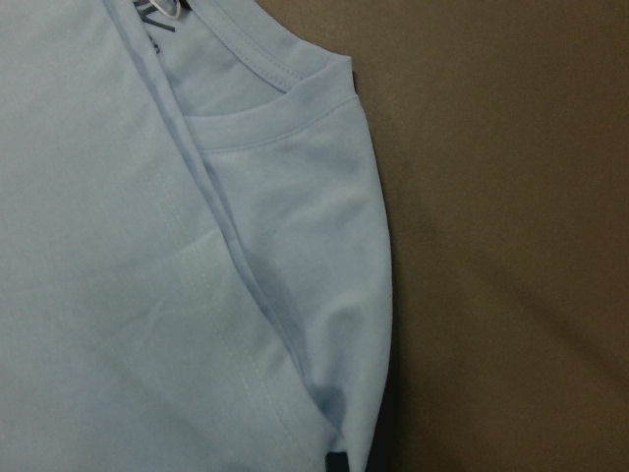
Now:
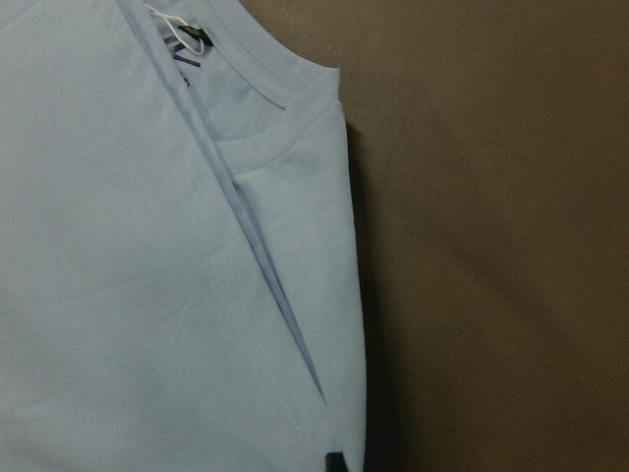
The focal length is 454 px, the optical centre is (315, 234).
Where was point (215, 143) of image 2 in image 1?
[186, 118]
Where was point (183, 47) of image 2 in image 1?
[155, 10]
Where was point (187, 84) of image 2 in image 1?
[156, 50]
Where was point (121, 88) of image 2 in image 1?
[78, 51]
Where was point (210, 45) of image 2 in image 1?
[188, 9]
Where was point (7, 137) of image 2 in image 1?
out of view
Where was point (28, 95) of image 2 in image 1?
out of view
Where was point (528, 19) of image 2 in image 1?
out of view
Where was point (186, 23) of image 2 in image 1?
out of view
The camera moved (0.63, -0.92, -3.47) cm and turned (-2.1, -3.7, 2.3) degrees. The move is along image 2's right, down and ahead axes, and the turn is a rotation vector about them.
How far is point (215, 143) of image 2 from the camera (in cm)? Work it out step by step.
Match in image 1: (186, 118)
Lens distortion: small
Without the rotation = (186, 118) rotated by (2.1, 3.7, -2.3) degrees = (211, 107)
Parallax in y = 107 − 143 = -36 px
Pixels from centre = 107 − 234 = -127 px
Depth = (focal length × move down − pixels from centre × move ahead) / parallax = (454 × (-0.92) − (-127) × (-3.47)) / (-36) = (-417.68 − 440.69) / (-36) = -858.37 / (-36) = 23.8 cm
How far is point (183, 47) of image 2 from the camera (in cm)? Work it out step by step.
Match in image 1: (155, 10)
Lens distortion: small
Without the rotation = (155, 10) rotated by (2.1, 3.7, -2.3) degrees = (176, 0)
Parallax in y = 0 − 47 = -47 px
Pixels from centre = 0 − 234 = -234 px
Depth = (focal length × move down − pixels from centre × move ahead) / parallax = (454 × (-0.92) − (-234) × (-3.47)) / (-47) = (-417.68 − 811.98) / (-47) = -1229.66 / (-47) = 26.2 cm
